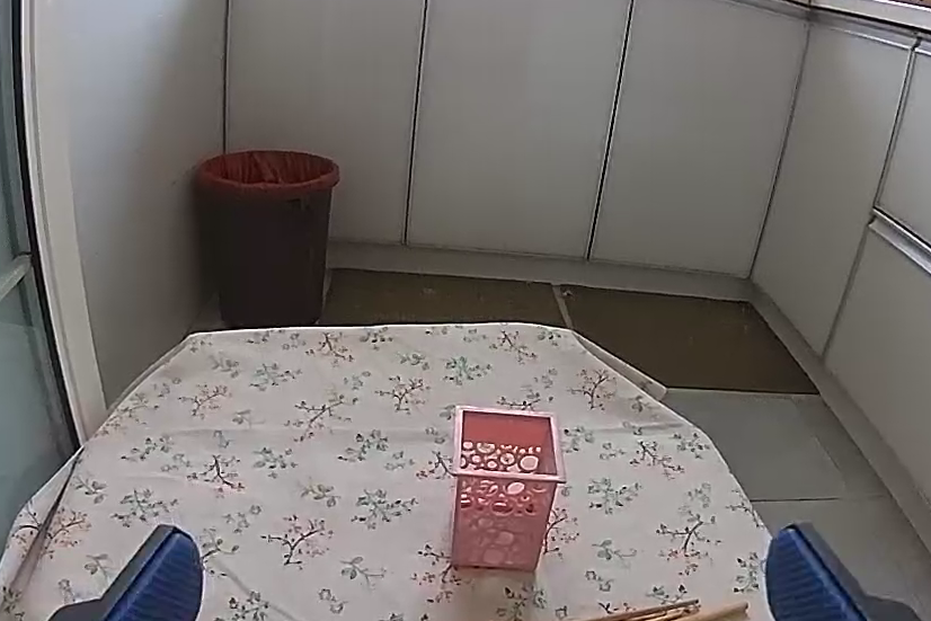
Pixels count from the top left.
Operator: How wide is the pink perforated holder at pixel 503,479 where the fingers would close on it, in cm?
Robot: 6.9 cm
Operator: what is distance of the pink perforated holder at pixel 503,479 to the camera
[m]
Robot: 0.464 m
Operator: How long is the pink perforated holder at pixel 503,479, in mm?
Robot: 122 mm
